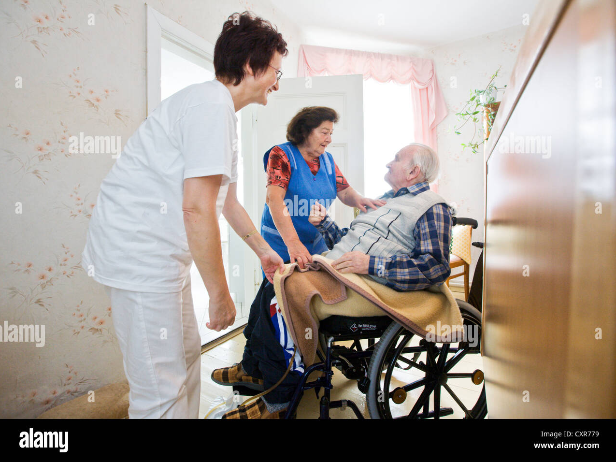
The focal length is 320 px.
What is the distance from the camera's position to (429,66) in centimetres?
399

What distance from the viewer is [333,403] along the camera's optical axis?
123 cm

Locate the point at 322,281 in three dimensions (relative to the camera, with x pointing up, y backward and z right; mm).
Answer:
(-174, -1100, 49)

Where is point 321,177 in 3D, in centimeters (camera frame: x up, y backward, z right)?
(29, -169, 7)

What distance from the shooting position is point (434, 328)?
3.44ft

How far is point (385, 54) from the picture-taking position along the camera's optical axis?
3.88 meters

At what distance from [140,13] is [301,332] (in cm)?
195

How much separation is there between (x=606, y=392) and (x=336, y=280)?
905 millimetres

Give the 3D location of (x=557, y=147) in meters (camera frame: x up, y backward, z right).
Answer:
(0.08, -0.30, 0.24)

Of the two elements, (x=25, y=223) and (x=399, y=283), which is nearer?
(x=399, y=283)

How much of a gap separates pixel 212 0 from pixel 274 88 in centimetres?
181

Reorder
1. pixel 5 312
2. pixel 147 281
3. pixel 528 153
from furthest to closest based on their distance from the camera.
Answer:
pixel 5 312 → pixel 147 281 → pixel 528 153

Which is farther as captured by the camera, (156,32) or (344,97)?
(344,97)

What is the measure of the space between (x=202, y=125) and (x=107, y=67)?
1.29 meters

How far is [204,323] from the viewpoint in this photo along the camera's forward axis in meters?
2.95

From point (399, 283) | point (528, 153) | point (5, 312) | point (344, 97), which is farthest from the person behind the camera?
point (344, 97)

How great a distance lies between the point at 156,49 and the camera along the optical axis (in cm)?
187

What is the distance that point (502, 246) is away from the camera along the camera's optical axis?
0.68m

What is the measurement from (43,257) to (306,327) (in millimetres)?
1252

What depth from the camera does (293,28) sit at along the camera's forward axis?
342 centimetres

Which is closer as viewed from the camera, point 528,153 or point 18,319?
point 528,153

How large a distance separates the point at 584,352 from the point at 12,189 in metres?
1.83
